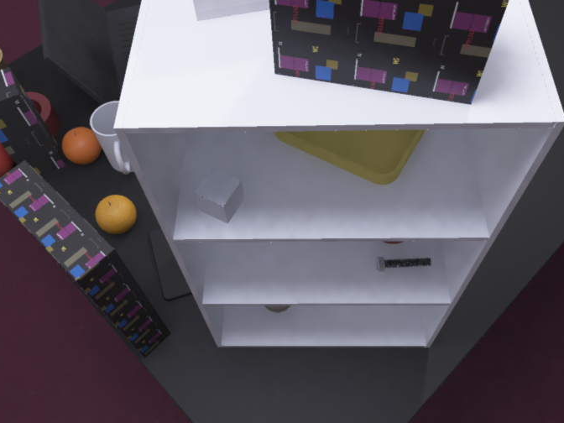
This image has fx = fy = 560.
<question>Depth of the bolt at <401, 263> from the viewer?</question>
<answer>74 centimetres.</answer>
<question>Checking: how far is the bolt at <401, 263> from the box at <15, 121>?</question>
<answer>70 centimetres.</answer>
<question>Looking at this photo, what's the depth of the box at <15, 121>?</question>
<answer>96 centimetres.</answer>
<question>Is the spot at <136, 113> at less than 50 centimetres from the camera?</question>
<answer>Yes.</answer>
